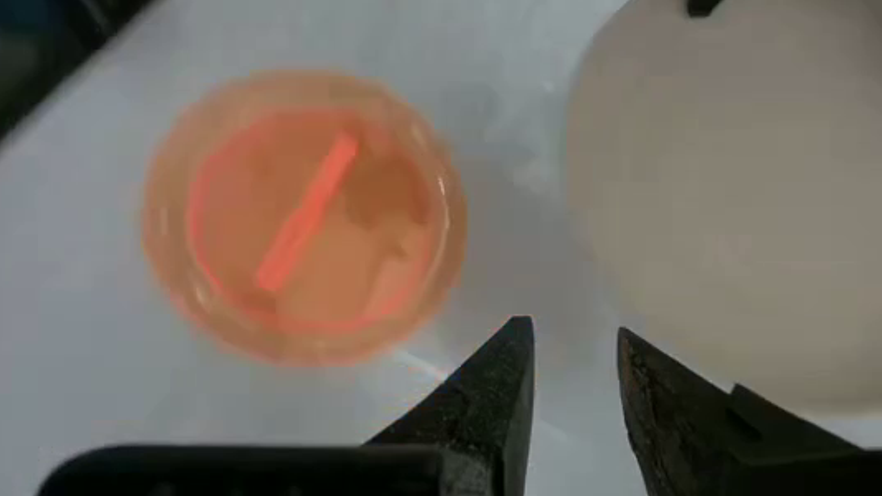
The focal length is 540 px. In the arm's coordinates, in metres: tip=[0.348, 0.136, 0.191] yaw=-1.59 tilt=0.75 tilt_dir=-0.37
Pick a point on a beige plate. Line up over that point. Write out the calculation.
Beige plate: at (805, 177)
Where the gripper would land: (424, 396)
Offset right in the image ≈ 0.151 m
Offset up in the image ≈ 0.093 m
Image right, in the arm's axes = (cos(yaw), sin(yaw)) = (cos(-1.59), sin(-1.59)) = (-0.019, -1.000)
Image up, in the arm's axes = (-sin(yaw), cos(yaw)) = (1.000, -0.019)
Move = offset right * image right + offset up * image up = 0.151 * (-0.019, -1.000) + 0.093 * (1.000, -0.019) = (0.090, -0.153) m
New position = tip + move = (0.348, 0.136) + (0.090, -0.153) = (0.438, -0.017) m
Length of the move = sqrt(0.090^2 + (-0.153)^2) = 0.178 m
Lined up already (within 0.02 m)? 0.178 >= 0.02, so no
